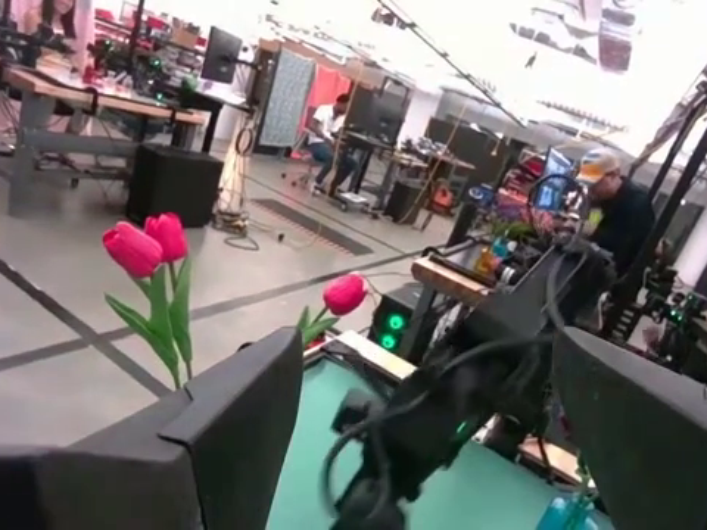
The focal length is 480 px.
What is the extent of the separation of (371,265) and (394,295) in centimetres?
197.1

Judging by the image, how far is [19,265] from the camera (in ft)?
8.663

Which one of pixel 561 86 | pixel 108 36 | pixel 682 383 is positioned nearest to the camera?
pixel 682 383

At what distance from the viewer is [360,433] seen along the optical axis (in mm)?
415

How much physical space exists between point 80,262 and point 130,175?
48.46 inches

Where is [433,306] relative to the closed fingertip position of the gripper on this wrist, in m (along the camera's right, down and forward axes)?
(0.339, 0.166, 1.984)

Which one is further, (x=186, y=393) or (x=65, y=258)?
(x=65, y=258)

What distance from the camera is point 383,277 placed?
4334mm

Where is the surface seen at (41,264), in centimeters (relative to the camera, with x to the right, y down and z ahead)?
(-170.1, -0.3, 273.4)

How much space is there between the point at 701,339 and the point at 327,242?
3.644 meters

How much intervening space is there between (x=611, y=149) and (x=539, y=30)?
1519 mm

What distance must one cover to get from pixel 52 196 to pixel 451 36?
14.110 feet

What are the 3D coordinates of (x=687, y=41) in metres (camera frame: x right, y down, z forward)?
(2.871, -1.924, 3.866)

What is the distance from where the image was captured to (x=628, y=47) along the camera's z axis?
447.1 centimetres

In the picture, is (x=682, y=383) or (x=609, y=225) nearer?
(x=682, y=383)

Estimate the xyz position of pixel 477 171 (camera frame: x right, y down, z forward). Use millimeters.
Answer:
(1503, -1124, 5647)

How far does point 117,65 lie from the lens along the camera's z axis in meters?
3.744

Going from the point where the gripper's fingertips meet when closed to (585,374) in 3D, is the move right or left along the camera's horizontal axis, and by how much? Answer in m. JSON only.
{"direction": "right", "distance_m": 0.025}

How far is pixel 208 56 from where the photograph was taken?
401.6cm

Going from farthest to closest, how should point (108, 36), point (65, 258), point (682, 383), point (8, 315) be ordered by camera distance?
point (108, 36) → point (65, 258) → point (8, 315) → point (682, 383)

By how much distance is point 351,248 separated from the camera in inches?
193.58

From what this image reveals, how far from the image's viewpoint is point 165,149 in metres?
3.757

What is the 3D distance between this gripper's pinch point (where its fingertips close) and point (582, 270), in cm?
46.4

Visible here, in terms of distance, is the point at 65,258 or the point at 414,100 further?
the point at 414,100

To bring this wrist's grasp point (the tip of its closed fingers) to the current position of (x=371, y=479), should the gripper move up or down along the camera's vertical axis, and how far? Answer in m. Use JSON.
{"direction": "down", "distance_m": 0.160}

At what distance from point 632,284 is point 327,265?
2706mm

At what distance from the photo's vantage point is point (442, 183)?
5.794 metres
